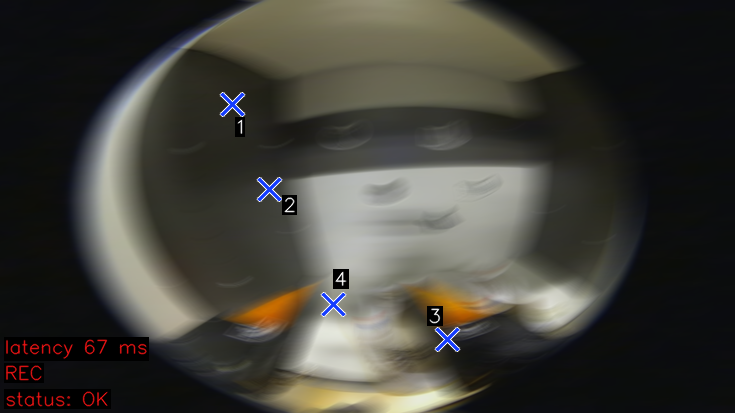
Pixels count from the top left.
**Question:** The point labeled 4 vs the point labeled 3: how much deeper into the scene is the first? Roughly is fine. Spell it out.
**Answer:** Eight inches.

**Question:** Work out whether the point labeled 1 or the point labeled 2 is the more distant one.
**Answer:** The point labeled 2.

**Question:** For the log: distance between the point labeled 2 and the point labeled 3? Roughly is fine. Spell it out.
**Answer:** Ten inches.

